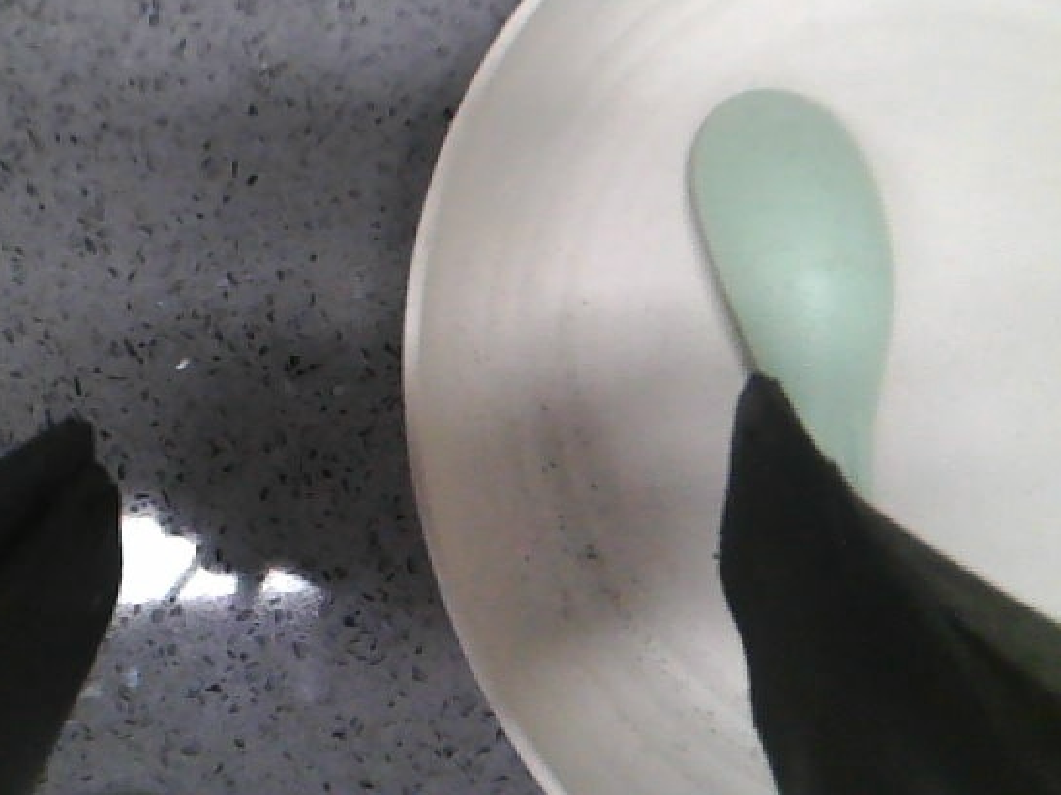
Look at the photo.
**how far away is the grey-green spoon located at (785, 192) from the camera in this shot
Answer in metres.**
0.185 m

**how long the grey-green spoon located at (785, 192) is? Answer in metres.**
0.073 m

